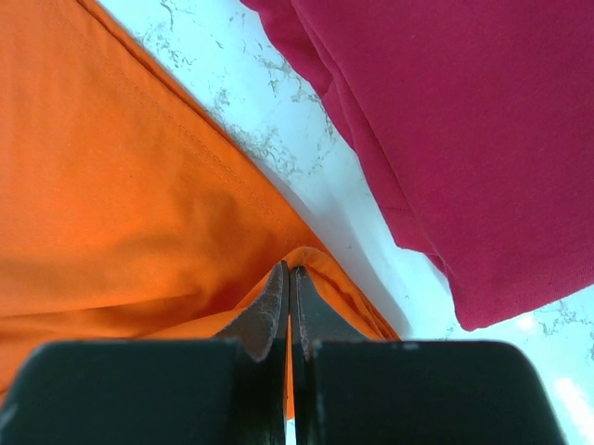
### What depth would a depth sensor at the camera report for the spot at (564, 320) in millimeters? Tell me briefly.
Roughly 170mm.

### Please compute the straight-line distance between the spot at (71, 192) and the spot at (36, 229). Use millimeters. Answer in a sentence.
I get 40mm.

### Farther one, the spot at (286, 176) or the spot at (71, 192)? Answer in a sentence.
The more distant is the spot at (71, 192).

